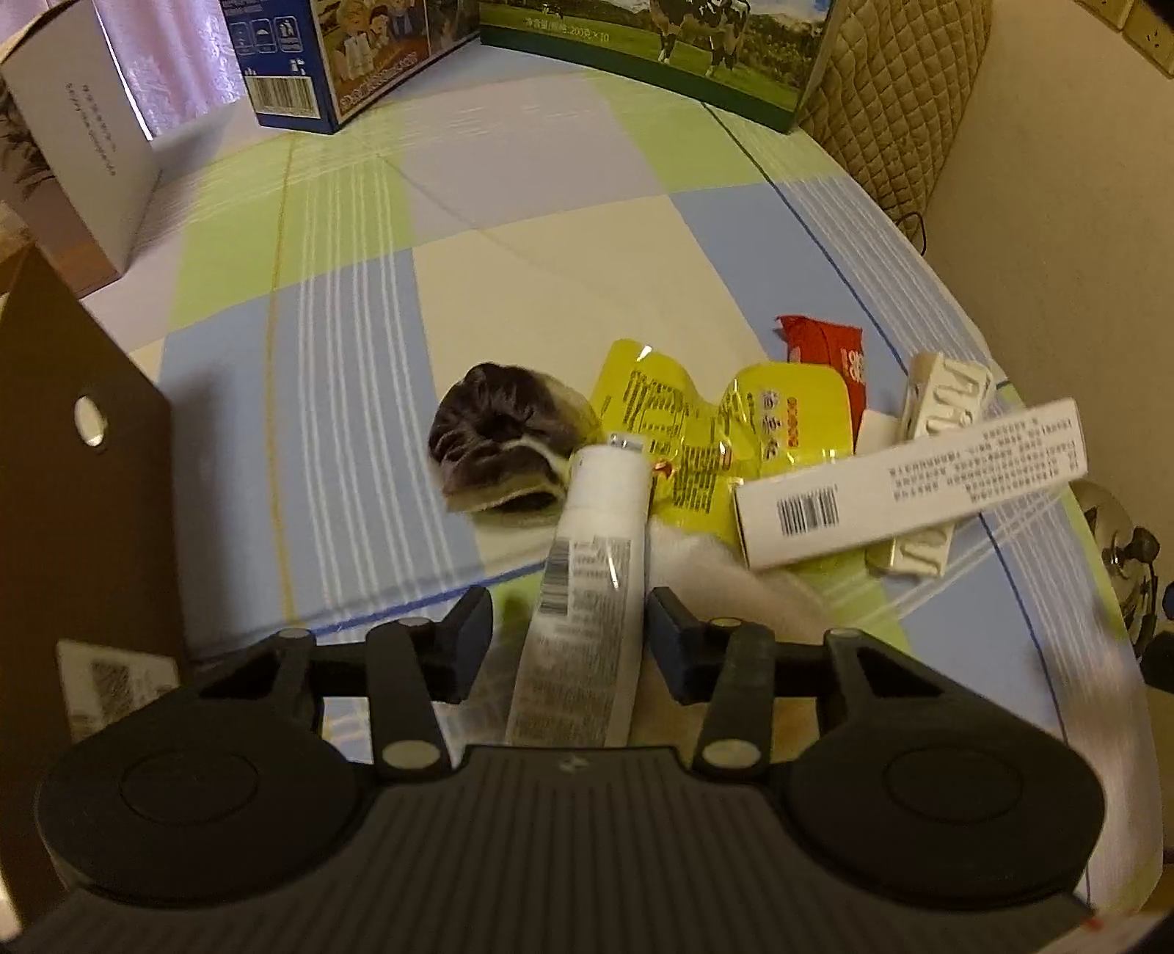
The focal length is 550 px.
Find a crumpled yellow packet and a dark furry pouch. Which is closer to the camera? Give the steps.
Crumpled yellow packet: at (690, 426), depth ≈ 20.6 cm
Dark furry pouch: at (503, 452), depth ≈ 17.2 cm
Compare the depths: 17.2 < 20.6
Closer to the camera: dark furry pouch
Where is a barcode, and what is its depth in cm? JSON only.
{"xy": [808, 511], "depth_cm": 14.9}
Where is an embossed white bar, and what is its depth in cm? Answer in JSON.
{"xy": [947, 393], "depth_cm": 16.6}
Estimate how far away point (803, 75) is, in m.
0.275
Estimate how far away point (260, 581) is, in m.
0.184
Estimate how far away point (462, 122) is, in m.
0.307
